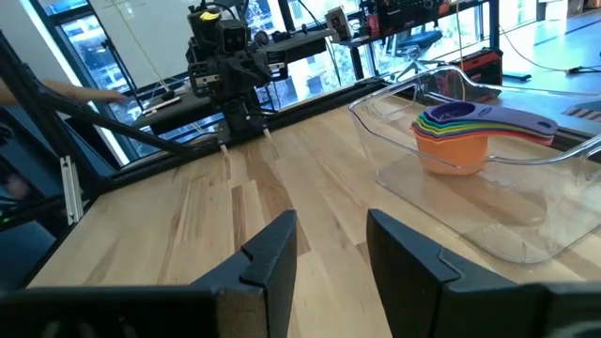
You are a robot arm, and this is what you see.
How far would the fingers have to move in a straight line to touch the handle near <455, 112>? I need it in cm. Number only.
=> 31.8
